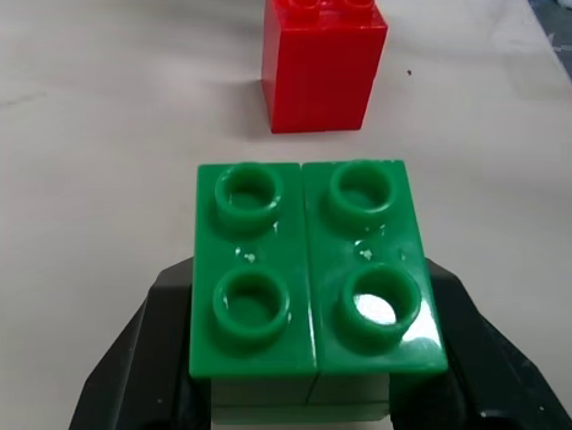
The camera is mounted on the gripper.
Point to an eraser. Not visible
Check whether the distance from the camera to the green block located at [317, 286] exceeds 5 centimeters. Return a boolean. True
